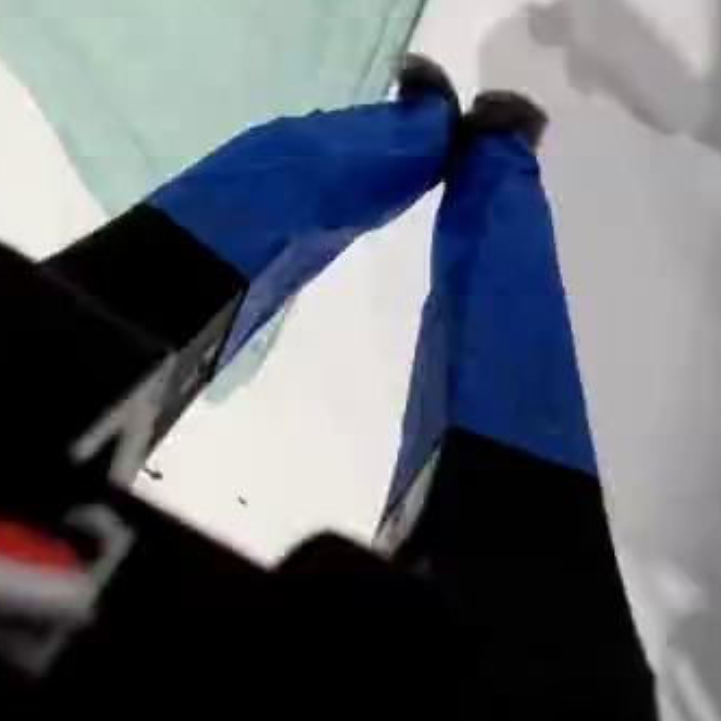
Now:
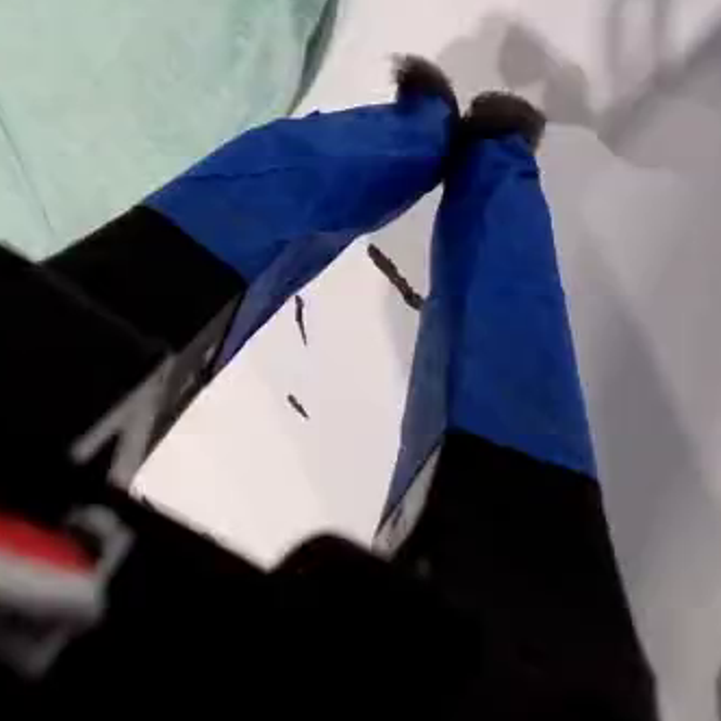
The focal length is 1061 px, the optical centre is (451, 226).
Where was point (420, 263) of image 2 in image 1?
hidden
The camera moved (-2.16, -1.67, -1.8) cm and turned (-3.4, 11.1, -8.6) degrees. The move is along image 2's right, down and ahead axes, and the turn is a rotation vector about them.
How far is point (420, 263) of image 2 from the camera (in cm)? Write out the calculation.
In image 1: hidden, so can't triangulate
Estimated depth ~ 23.4 cm
